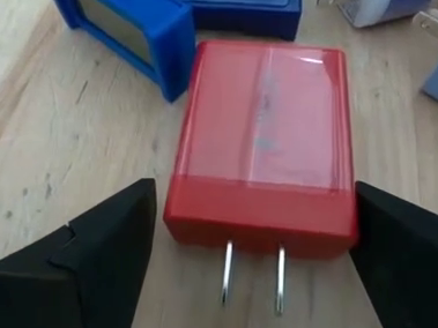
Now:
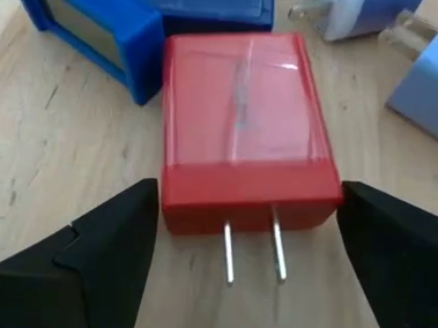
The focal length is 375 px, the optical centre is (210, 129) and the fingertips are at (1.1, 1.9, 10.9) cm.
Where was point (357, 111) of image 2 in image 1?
[390, 98]
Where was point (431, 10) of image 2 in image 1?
out of view
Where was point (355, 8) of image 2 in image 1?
out of view
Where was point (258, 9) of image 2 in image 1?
out of view
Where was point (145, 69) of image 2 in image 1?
[174, 65]
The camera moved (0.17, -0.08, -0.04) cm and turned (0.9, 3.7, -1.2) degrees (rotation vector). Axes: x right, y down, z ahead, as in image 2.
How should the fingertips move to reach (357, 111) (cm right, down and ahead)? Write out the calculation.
In image 1: (390, 98)
Lens distortion: small
Corrected for the turn = (390, 98) rotated by (-0.9, -3.7, 1.2) degrees = (361, 108)
Parallax in x = 361 - 357 = 4 px, too small to triangulate
Depth by eye ~ 13.4 cm
Right of the camera = (x - centre x) * depth / focal length = (357 - 210) * 13.4 / 375 = 5.3 cm
Down from the camera = (y - centre y) * depth / focal length = (111 - 129) * 13.4 / 375 = -0.6 cm
From the fingertips = (right, down, depth) - fingertips = (5.3, -0.6, 13.4) - (1.1, 1.9, 10.9) = (4.2, -2.5, 2.5) cm
Between the fingers? no
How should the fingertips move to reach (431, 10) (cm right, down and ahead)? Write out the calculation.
In image 1: out of view, so can't triangulate
Depth by eye ~ 16.1 cm
Right of the camera = (x - centre x) * depth / focal length = (431 - 210) * 16.1 / 375 = 9.5 cm
Down from the camera = (y - centre y) * depth / focal length = (10 - 129) * 16.1 / 375 = -5.1 cm
From the fingertips = (right, down, depth) - fingertips = (9.5, -5.1, 16.1) - (1.1, 1.9, 10.9) = (8.4, -7.0, 5.2) cm
Between the fingers? no
